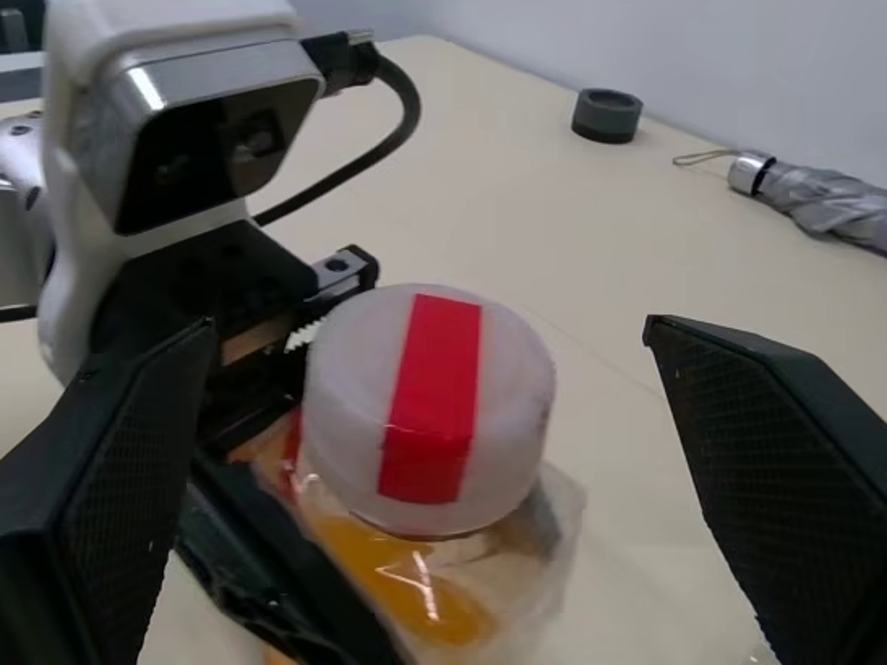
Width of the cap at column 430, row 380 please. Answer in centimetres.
~3.5 centimetres.
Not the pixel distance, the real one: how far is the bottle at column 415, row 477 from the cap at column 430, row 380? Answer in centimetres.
~1.3 centimetres.
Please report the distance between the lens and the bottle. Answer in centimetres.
~8.6 centimetres.
